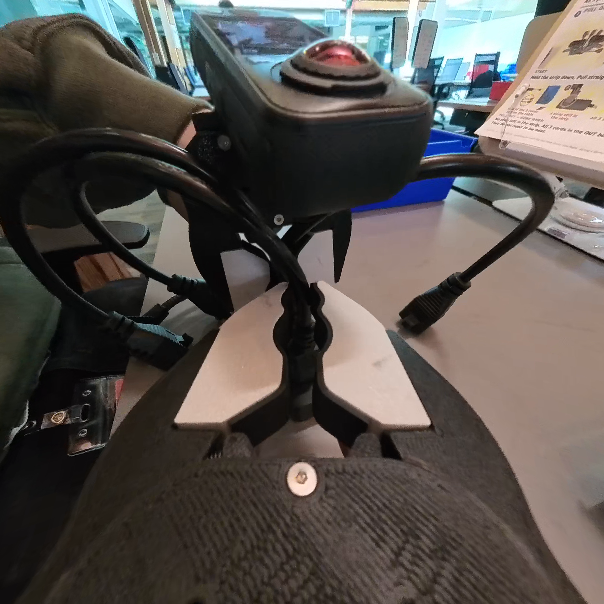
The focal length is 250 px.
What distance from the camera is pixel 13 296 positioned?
9.70 inches

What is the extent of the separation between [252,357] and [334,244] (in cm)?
10.7

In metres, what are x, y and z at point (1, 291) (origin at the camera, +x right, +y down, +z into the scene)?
(-0.287, -0.010, 0.242)

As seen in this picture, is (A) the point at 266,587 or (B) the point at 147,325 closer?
(A) the point at 266,587

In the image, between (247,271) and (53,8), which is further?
(53,8)

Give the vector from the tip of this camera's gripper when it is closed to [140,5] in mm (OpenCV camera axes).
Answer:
(-2291, -4210, 3457)

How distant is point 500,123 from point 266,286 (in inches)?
18.87

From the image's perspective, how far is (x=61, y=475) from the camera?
0.19 m

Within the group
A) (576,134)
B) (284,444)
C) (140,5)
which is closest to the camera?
(284,444)

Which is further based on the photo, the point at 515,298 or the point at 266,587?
the point at 515,298

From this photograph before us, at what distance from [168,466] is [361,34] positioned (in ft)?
24.06

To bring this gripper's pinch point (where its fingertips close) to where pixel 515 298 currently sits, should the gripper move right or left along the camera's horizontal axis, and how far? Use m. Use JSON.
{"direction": "right", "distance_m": 0.237}

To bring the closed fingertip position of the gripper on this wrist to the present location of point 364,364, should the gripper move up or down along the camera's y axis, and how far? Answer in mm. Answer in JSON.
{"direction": "down", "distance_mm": 28}

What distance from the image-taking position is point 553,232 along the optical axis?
0.38 meters

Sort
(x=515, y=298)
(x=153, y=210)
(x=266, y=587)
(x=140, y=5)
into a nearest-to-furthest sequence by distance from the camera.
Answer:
(x=266, y=587) < (x=515, y=298) < (x=153, y=210) < (x=140, y=5)

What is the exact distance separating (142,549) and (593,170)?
1.580 feet

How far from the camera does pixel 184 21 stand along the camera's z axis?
4674 millimetres

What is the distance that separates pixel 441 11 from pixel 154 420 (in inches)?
296.29

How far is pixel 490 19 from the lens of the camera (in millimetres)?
4176

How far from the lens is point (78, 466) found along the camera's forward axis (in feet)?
0.62

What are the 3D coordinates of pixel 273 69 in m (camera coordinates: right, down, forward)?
(-0.008, -0.061, 0.067)

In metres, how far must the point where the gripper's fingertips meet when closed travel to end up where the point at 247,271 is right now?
0.04

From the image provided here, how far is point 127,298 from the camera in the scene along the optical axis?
31.9cm

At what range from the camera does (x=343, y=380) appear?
2.96 inches

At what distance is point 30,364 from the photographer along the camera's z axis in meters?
0.22

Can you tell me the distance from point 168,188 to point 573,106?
1.664 ft

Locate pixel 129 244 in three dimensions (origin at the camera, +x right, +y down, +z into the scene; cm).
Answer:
(-28.3, -9.5, 41.5)
